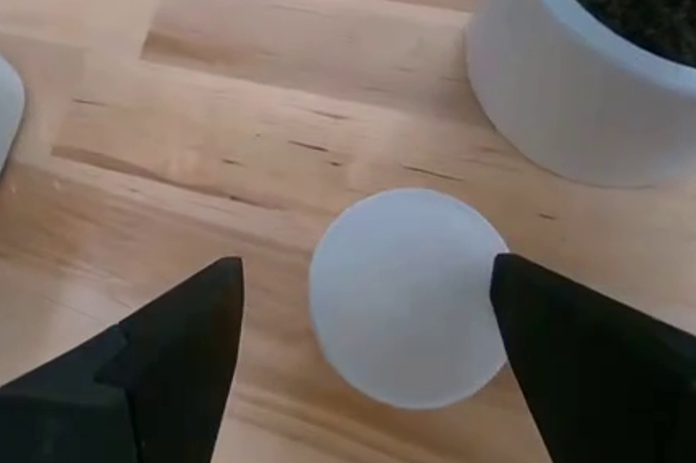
Operator: To drag the white plant pot @ 620,118 across to the potted plant @ 652,28, does it go up or down in the image?
1) up 2) down
Robot: 1
Operator: Hey, can you tell whether the gripper is left or right of the potted plant @ 652,28 in this picture?
1) left 2) right
Robot: 1
Operator: Would a 2 cm forward shift leave the gripper's fingertips beyond the white plant pot @ 620,118?
1) No 2) Yes
Robot: 1
Operator: Is moving the gripper left a move toward the white plant pot @ 620,118?
1) No 2) Yes
Robot: 1
Operator: Assess: does a 2 cm forward motion of the gripper leave the fingertips short of the potted plant @ 652,28?
1) No 2) Yes
Robot: 2
